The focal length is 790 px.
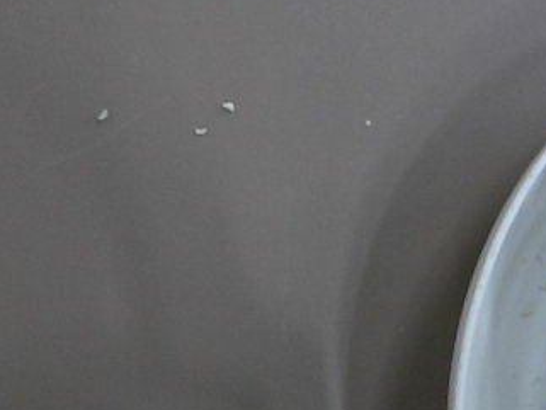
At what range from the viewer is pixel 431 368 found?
19.7 cm

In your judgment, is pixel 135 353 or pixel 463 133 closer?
pixel 135 353

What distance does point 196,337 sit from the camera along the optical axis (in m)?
0.18

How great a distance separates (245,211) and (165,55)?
4.1 cm

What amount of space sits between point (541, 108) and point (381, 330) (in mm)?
75

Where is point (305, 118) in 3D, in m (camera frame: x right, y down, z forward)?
(0.008, -0.021, 0.192)

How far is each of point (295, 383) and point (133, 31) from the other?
90mm

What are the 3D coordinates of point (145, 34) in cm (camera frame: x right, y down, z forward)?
(-2.9, -3.9, 18.4)

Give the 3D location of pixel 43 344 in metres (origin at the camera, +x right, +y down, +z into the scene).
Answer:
(-0.049, 0.030, 0.177)

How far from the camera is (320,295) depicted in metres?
0.19

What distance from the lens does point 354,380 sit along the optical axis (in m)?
0.19

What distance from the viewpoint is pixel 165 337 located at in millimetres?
183

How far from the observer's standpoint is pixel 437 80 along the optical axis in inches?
7.91

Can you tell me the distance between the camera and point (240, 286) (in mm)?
187

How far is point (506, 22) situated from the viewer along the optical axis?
20.7cm

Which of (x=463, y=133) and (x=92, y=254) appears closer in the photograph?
(x=92, y=254)

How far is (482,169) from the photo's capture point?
203 millimetres

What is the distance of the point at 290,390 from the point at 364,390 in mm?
19

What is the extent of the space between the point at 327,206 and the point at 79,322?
0.06 meters

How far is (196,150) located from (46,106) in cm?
3.4

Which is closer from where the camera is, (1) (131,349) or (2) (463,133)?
(1) (131,349)
